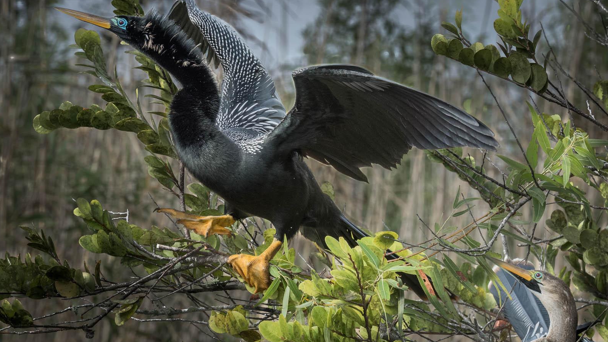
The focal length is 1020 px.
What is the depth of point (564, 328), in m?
1.38
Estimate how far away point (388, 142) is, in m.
1.37
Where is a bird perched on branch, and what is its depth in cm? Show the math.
Location: (277, 137)
Opposite edges: (60, 9), (494, 147)
Span in pixels = √((494 − 60)² + (147 − 9)²) = 455 px
Physical span ≈ 62.0 cm
Depth = focal length × physical span ÷ span in pixels = 1020 × 62.0 ÷ 455 = 139.0 cm
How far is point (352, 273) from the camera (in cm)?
113.2
